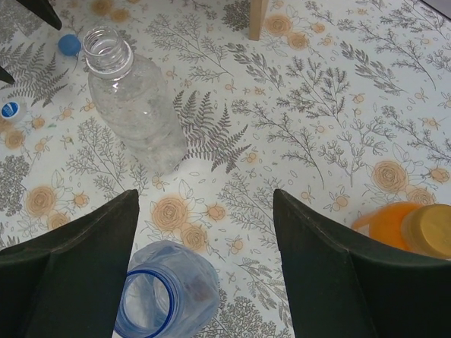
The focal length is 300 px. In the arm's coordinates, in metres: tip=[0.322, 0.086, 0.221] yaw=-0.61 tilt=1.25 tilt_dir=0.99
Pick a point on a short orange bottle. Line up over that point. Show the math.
Short orange bottle: pixel (411, 227)
Where the gripper would land: (223, 241)
Error right in the image ≈ 0.151 m
Error up in the image ≈ -0.002 m
Image right, in the arm's axes = (cos(yaw), sin(yaw)) = (cos(-0.61), sin(-0.61)) = (0.820, -0.573)
Image up, in the arm's axes = (-sin(yaw), cos(yaw)) = (0.573, 0.820)
Move = error right × image right + error up × image up = 0.151 × (0.820, -0.573) + (-0.002) × (0.573, 0.820) = (0.123, -0.088) m
Goal = tip + move = (0.322, 0.086) + (0.123, -0.088) = (0.445, -0.002) m
Distance to move = √(0.123² + (-0.088)²) = 0.151 m
Lined up before the move (within 0.02 m)? 0.151 ≥ 0.02, so no
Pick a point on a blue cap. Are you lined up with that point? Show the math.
Blue cap: pixel (68, 45)
Where the gripper would land: (223, 241)
Error right in the image ≈ -0.232 m
Error up in the image ≈ 0.289 m
Image right, in the arm's axes = (cos(yaw), sin(yaw)) = (cos(-0.61), sin(-0.61)) = (0.820, -0.573)
Image up, in the arm's axes = (-sin(yaw), cos(yaw)) = (0.573, 0.820)
Move = error right × image right + error up × image up = -0.232 × (0.820, -0.573) + 0.289 × (0.573, 0.820) = (-0.025, 0.370) m
Goal = tip + move = (0.322, 0.086) + (-0.025, 0.370) = (0.297, 0.456) m
Distance to move = √((-0.025)² + 0.370²) = 0.371 m
Lined up (within 0.02 m)? 0.371 ≥ 0.02, so no
